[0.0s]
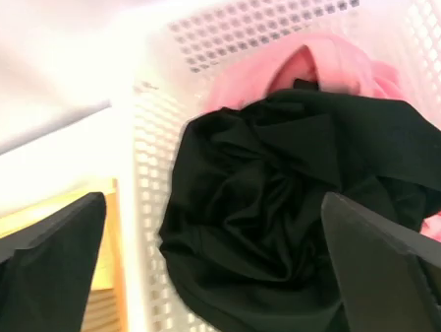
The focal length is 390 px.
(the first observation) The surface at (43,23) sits 31 centimeters from the camera.
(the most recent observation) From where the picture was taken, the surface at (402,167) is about 23 centimeters away.
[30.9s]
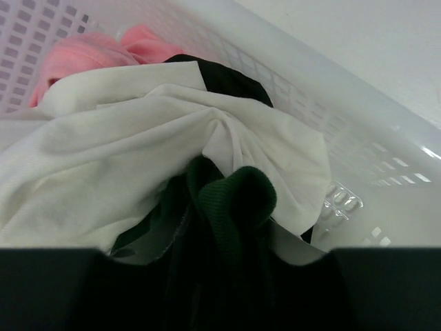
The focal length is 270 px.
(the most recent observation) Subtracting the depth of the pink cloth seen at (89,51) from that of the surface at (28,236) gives -5 centimeters.
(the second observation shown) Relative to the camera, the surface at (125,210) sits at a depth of 12 centimeters.
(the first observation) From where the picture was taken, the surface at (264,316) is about 25 centimeters away.
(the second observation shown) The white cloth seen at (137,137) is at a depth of 12 centimeters.
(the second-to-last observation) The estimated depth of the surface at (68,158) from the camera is 43 centimeters.
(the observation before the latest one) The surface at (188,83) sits 39 centimeters from the camera.
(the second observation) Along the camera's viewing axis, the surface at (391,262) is 3 centimeters out.
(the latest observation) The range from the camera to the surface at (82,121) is 12 centimeters.
